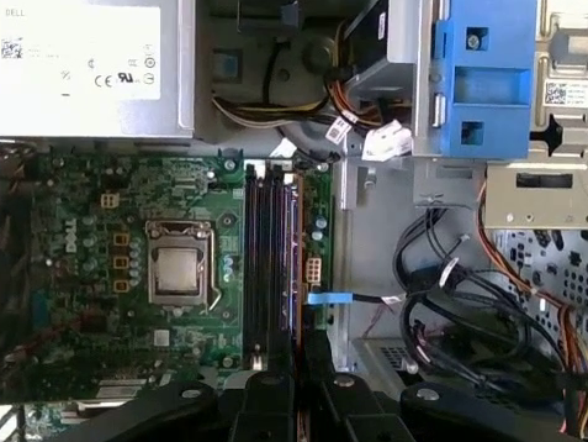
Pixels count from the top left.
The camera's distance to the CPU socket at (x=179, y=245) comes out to 15 in.
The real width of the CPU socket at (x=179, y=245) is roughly 2 in.
